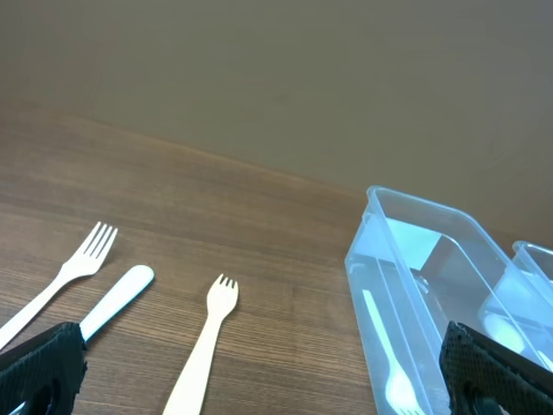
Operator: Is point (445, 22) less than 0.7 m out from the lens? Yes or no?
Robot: Yes.
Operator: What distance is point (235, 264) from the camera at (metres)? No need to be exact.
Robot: 0.39 m.
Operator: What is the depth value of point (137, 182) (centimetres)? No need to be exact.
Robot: 47 cm.
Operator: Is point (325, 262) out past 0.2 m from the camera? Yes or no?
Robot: Yes.
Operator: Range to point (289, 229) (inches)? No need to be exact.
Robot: 19 in.
